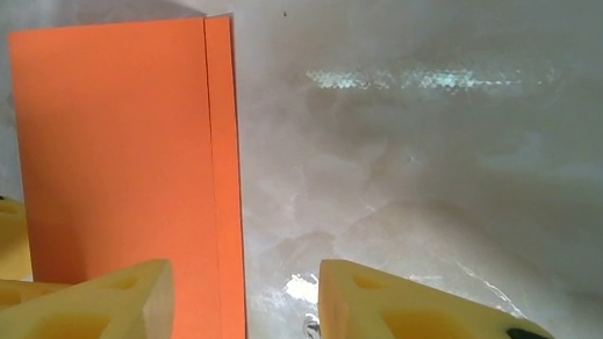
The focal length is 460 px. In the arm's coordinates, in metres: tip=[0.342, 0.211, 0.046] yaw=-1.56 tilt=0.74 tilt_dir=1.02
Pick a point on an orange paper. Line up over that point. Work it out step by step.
Orange paper: pixel (126, 106)
Going straight down, the gripper lands at: (329, 231)
Offset right in the image ≈ -0.064 m
Offset up in the image ≈ 0.032 m
Image right, in the arm's axes = (cos(yaw), sin(yaw)) = (cos(-1.56), sin(-1.56)) = (0.011, -1.000)
Image up, in the arm's axes = (-sin(yaw), cos(yaw)) = (1.000, 0.011)
Move = offset right * image right + offset up * image up = -0.064 * (0.011, -1.000) + 0.032 * (1.000, 0.011) = (0.031, 0.064) m
New position = tip + move = (0.342, 0.211) + (0.031, 0.064) = (0.373, 0.275) m
Distance to move = sqrt(0.031^2 + 0.064^2) = 0.071 m
Already lined up (within 0.02 m)? 0.071 >= 0.02, so no
